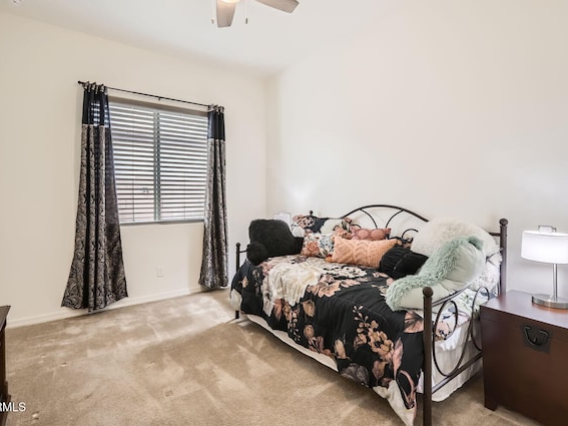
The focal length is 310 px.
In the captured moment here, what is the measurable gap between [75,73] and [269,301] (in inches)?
112

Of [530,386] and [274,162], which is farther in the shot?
[274,162]

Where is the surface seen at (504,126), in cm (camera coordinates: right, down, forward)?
(147, -58, 209)

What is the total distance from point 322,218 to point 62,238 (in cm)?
263

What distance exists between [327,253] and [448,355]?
1293 mm

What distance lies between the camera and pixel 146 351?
227 centimetres

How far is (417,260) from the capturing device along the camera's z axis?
2.08m

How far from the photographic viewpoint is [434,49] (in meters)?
2.44

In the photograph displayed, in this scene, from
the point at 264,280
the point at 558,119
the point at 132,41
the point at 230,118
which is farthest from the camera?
the point at 230,118

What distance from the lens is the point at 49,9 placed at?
2555 millimetres

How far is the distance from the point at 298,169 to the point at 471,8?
2161 millimetres

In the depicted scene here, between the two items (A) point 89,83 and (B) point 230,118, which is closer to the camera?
(A) point 89,83

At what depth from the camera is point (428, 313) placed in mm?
1430

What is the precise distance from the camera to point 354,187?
3123mm

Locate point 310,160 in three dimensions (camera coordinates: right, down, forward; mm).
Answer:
(303, -614, 3621)

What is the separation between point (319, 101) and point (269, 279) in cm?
211

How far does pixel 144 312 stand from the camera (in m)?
3.05

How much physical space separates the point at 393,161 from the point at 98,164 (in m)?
2.78

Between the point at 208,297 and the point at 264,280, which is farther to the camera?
the point at 208,297

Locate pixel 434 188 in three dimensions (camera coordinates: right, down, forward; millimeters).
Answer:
(1195, -192, 2479)

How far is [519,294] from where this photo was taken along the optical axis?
6.14 ft

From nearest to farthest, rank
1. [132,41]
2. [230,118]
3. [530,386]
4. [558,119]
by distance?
[530,386] → [558,119] → [132,41] → [230,118]

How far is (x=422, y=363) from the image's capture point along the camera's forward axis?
1458 millimetres
